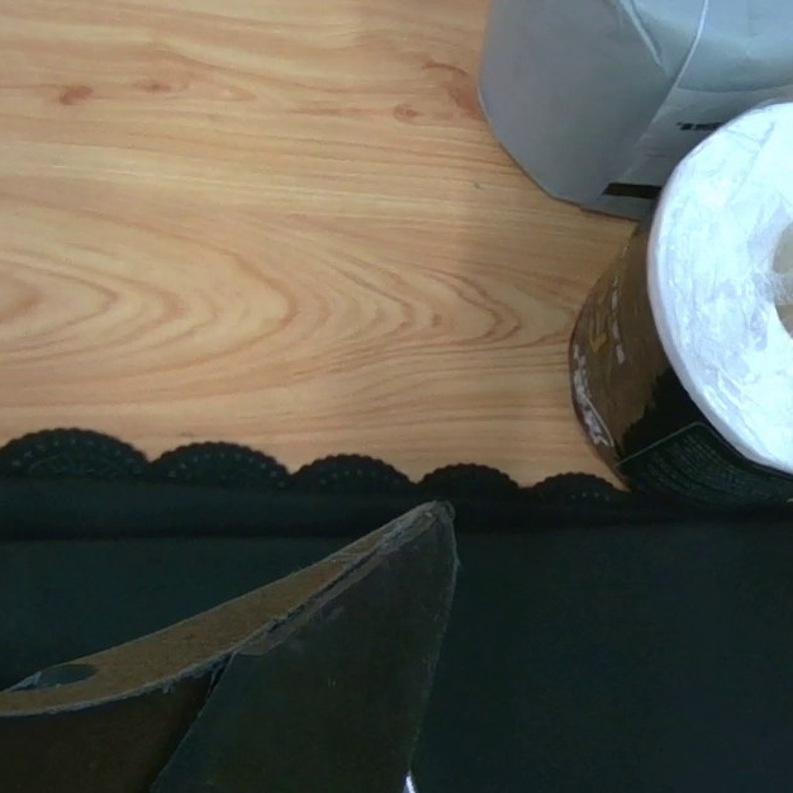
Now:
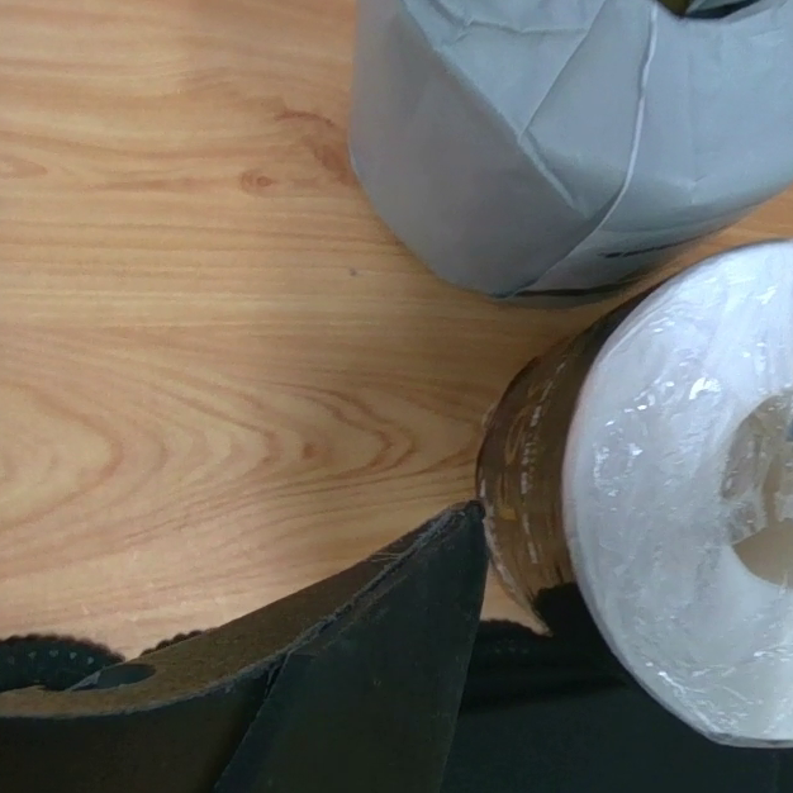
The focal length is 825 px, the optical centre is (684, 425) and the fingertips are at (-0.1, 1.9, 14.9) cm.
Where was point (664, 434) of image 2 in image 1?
[726, 225]
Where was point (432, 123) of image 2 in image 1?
[552, 10]
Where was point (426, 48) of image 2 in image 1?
out of view
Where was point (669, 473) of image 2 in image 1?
[731, 249]
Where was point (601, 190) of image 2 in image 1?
[678, 45]
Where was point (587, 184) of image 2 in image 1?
[668, 40]
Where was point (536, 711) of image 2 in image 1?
[616, 535]
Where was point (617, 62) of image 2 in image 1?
out of view
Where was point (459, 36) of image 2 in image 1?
out of view
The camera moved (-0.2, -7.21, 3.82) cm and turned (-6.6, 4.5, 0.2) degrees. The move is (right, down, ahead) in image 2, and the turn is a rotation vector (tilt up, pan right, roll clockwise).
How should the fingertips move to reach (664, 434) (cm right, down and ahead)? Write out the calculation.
Match in image 1: (726, 225)
Lens distortion: small
Without the rotation = (726, 225) rotated by (6.6, -4.5, -0.2) degrees = (661, 121)
Shift in y = 121 − 434 = -313 px
Pixels from centre = 121 − 425 = -304 px
Depth = (focal length × move down − pixels from centre × move ahead) / shift = (825 × (-7.21) − (-304) × 3.82) / (-313) = (-5948.25 − (-1161.28)) / (-313) = -4786.97 / (-313) = 15.3 cm
Right of the camera = (x − centre x) × depth / focal length = (664 − 684) × 15.3 / 825 = -0.4 cm
Down from the camera = (y − centre y) × depth / focal length = (434 − 425) × 15.3 / 825 = 0.2 cm
Offset = (right, down, depth) − fingertips = (-0.4, 0.2, 15.3) − (-0.1, 1.9, 14.9) = (-0.3, -1.7, 0.4) cm
Between the fingers? no
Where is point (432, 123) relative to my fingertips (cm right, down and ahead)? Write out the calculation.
Match in image 1: (552, 10)
Lens distortion: small
Without the rotation = (552, 10) rotated by (6.6, -4.5, -0.2) degrees = (471, -125)
Shift in y = -125 − 123 = -248 px
Pixels from centre = -125 − 425 = -550 px
Depth = (focal length × move down − pixels from centre × move ahead) / shift = (825 × (-7.21) − (-550) × 3.82) / (-248) = (-5948.25 − (-2101)) / (-248) = -3847.25 / (-248) = 15.5 cm
Right of the camera = (x − centre x) × depth / focal length = (432 − 684) × 15.5 / 825 = -4.7 cm
Down from the camera = (y − centre y) × depth / focal length = (123 − 425) × 15.5 / 825 = -5.7 cm
Offset = (right, down, depth) − fingertips = (-4.7, -5.7, 15.5) − (-0.1, 1.9, 14.9) = (-4.6, -7.6, 0.6) cm
Between the fingers? no
